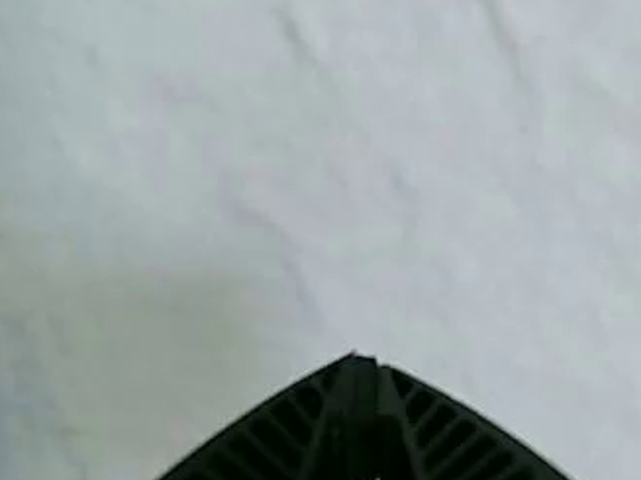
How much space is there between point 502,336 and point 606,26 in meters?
0.06

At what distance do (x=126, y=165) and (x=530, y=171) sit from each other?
0.270 ft

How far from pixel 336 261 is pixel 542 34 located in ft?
0.20

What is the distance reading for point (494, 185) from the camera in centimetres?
16.9

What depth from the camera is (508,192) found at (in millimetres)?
168

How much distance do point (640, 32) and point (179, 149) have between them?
0.306 ft

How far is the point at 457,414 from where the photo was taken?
4.58 inches

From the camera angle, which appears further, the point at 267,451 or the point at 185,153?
the point at 185,153

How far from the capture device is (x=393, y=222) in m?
0.17

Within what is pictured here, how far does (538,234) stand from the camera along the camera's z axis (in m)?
0.17

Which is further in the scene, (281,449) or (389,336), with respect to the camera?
(389,336)

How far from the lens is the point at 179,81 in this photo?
0.604 feet

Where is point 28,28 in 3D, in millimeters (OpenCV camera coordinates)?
(-59, -43, 192)

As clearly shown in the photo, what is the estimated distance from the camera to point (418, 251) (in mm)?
173

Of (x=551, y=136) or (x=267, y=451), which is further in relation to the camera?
(x=551, y=136)

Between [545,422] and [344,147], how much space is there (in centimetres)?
6.7

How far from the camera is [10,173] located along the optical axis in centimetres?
19.4

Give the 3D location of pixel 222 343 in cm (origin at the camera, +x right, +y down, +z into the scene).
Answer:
(-2.0, 2.1, 18.5)

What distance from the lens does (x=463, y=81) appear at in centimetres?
16.9

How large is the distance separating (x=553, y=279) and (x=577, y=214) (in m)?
0.01

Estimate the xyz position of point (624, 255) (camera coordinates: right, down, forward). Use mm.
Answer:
(58, 3, 163)
